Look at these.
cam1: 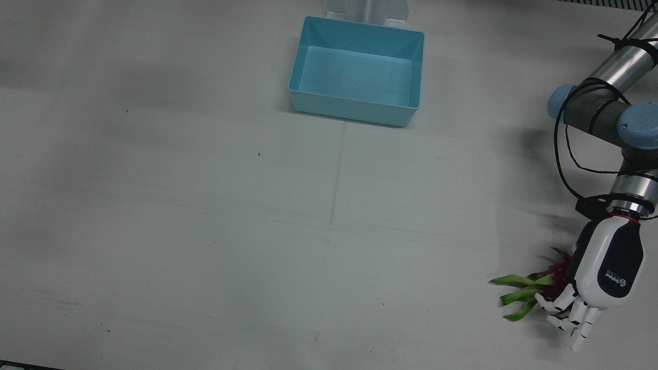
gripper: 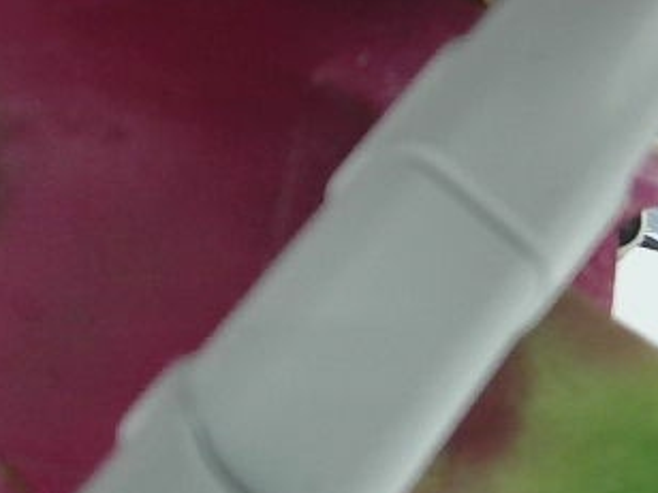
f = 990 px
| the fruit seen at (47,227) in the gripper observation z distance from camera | 8.7 centimeters |
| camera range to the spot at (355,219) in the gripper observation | 6.5 centimeters |
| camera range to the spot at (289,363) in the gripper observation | 6.3 centimeters |
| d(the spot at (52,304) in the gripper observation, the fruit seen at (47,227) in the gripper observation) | 0.7 centimeters |
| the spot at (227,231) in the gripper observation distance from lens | 8.5 centimeters |
